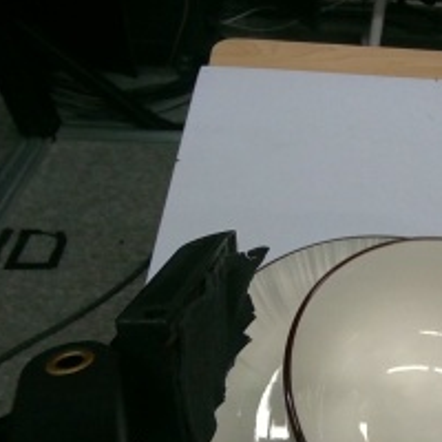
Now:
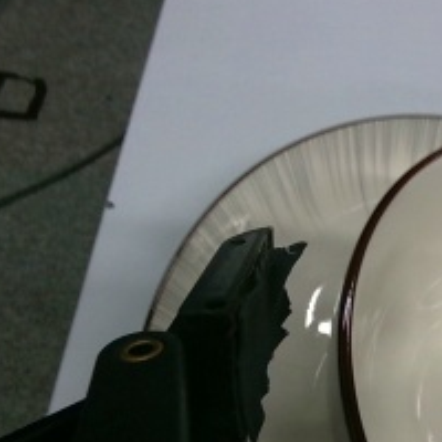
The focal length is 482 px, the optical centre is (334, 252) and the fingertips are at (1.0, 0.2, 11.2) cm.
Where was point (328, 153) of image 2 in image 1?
[291, 270]
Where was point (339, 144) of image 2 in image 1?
[298, 263]
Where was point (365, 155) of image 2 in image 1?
[318, 269]
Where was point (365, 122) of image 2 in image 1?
[315, 246]
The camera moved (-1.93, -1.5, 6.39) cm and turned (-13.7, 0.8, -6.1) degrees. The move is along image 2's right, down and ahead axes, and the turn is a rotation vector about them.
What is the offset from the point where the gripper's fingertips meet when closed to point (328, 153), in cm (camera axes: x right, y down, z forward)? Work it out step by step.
Match in image 1: (291, 270)
Lens distortion: small
Corrected for the turn = (291, 270) rotated by (13.7, -0.8, 6.1) degrees = (288, 148)
Shift in x = 288 - 328 = -40 px
Pixels from centre = 288 - 334 = -46 px
Depth = (focal length * move right - pixels from centre * move ahead) / shift = (482 * (-1.93) - (-46) * 6.39) / (-40) = (-930.26 - (-293.94)) / (-40) = -636.32 / (-40) = 15.9 cm
Right of the camera = (x - centre x) * depth / focal length = (328 - 334) * 15.9 / 482 = -0.2 cm
Down from the camera = (y - centre y) * depth / focal length = (153 - 252) * 15.9 / 482 = -3.3 cm
Offset = (right, down, depth) - fingertips = (-0.2, -3.3, 15.9) - (1.0, 0.2, 11.2) = (-1.2, -3.5, 4.7) cm
Would the fingertips close on that exact spot? no
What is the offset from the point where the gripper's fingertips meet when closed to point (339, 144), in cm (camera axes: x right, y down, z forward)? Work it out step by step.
Match in image 1: (298, 263)
Lens distortion: small
Corrected for the turn = (298, 263) rotated by (13.7, -0.8, 6.1) degrees = (296, 142)
Shift in x = 296 - 339 = -43 px
Pixels from centre = 296 - 334 = -38 px
Depth = (focal length * move right - pixels from centre * move ahead) / shift = (482 * (-1.93) - (-38) * 6.39) / (-43) = (-930.26 - (-242.82)) / (-43) = -687.44 / (-43) = 16.0 cm
Right of the camera = (x - centre x) * depth / focal length = (339 - 334) * 16.0 / 482 = 0.2 cm
Down from the camera = (y - centre y) * depth / focal length = (144 - 252) * 16.0 / 482 = -3.6 cm
Offset = (right, down, depth) - fingertips = (0.2, -3.6, 16.0) - (1.0, 0.2, 11.2) = (-0.8, -3.8, 4.8) cm
Would the fingertips close on that exact spot? no
